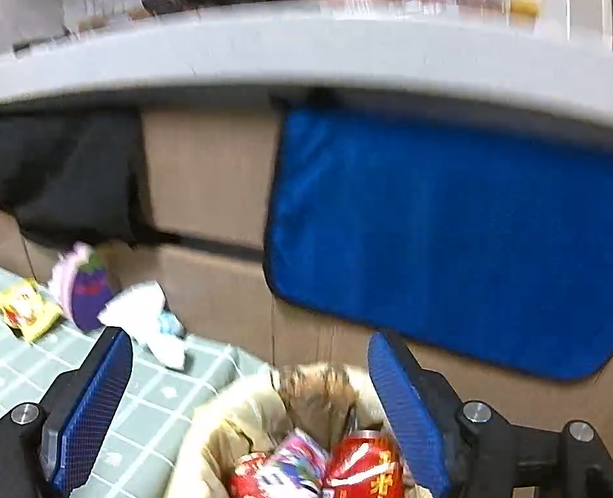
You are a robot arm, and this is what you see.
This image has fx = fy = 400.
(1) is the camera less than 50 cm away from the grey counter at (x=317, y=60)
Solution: yes
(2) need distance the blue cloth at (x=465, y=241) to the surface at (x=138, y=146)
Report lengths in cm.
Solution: 30.9 cm
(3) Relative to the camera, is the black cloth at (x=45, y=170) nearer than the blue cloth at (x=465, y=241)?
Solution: no
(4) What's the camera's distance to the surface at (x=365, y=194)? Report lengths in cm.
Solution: 31.0 cm
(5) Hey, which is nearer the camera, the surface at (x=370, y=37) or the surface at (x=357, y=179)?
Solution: the surface at (x=370, y=37)
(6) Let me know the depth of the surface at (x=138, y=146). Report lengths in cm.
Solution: 35.4 cm
